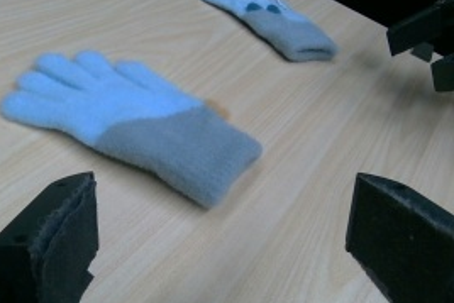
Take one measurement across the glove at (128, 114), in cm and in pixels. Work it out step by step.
True size ~ 13.1 cm
Edge pixels: (31, 71), (246, 167)
Size in pixels = sqrt((246 - 31)**2 + (167 - 71)**2) = 235 px
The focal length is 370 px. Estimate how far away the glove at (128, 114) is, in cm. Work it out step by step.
Depth = focal length * true size / size in pixels = 370 * 13.1 / 235 = 20.6 cm
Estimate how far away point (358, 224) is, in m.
0.094
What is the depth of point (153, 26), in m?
0.284
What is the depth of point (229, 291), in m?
0.153
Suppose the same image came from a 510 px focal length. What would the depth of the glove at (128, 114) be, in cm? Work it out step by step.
Depth = focal length * true size / size in pixels = 510 * 13.1 / 235 = 28.4 cm
